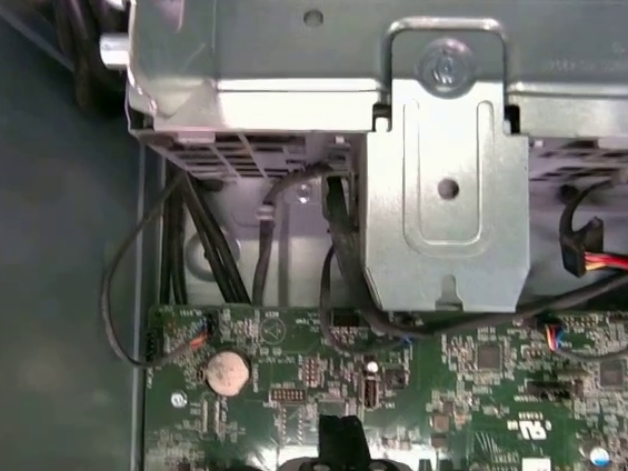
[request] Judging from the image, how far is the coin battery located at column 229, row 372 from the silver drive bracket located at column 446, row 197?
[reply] Close to 5 inches.
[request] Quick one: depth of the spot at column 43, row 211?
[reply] It's roughly 5 inches from the lens.
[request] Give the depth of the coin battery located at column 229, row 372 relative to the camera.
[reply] The depth is 8 inches.
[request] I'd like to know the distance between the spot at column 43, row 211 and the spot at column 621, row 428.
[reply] Estimated: 10 inches.
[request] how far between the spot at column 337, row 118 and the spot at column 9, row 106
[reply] Just about 4 inches.
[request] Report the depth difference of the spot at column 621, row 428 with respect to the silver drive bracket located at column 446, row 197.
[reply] by 3 inches
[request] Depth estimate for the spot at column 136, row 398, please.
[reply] That's 8 inches.
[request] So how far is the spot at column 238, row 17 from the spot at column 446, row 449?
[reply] 8 inches or so.
